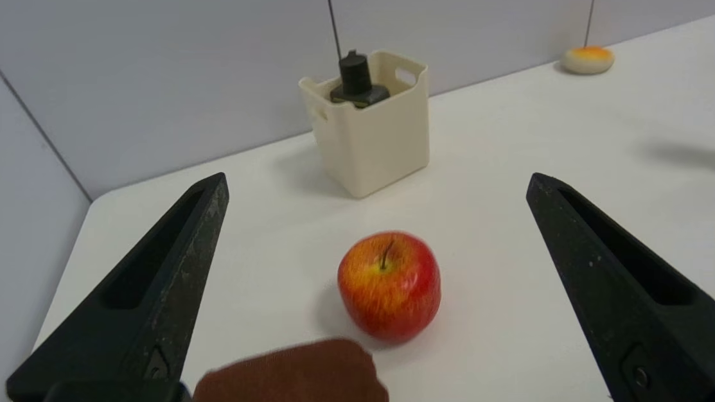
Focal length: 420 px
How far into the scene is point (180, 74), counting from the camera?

around 0.525 m

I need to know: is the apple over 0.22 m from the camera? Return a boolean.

true

